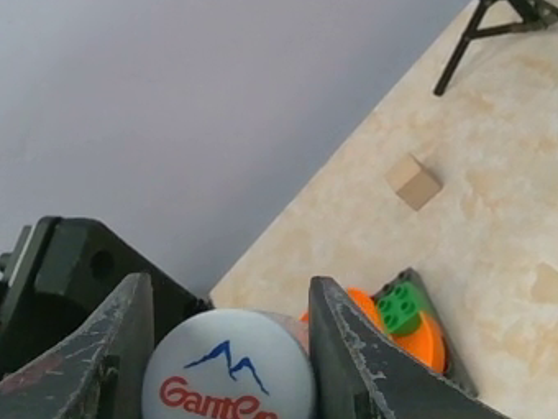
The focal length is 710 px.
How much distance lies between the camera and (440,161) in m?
0.620

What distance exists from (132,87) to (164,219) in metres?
0.155

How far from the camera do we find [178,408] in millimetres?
118

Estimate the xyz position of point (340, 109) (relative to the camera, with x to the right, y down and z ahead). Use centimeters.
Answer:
(6.8, -11.3, 80.1)

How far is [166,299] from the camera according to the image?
19.2cm

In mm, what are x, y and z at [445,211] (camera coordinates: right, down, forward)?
(135, 1, 582)

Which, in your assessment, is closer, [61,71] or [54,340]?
[54,340]

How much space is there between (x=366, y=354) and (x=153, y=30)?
0.651 meters

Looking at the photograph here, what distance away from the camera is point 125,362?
10.5 cm

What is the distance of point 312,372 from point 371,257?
49.9 cm

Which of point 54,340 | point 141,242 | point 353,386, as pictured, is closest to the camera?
point 353,386

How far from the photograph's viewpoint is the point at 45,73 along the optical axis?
69.0 cm

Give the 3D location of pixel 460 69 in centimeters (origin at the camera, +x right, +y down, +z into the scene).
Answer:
(17.0, -13.2, 67.2)

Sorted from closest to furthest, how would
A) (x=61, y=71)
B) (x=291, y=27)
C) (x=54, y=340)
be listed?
(x=54, y=340)
(x=61, y=71)
(x=291, y=27)

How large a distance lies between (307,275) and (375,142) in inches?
5.94

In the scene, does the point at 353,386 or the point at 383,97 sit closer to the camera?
the point at 353,386

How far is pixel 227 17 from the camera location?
721 mm

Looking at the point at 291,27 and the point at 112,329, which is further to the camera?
the point at 291,27

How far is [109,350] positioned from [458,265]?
0.467 m

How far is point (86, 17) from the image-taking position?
2.231 feet

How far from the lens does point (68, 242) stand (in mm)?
175

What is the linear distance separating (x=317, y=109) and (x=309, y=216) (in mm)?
137

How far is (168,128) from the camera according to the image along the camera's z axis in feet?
2.464
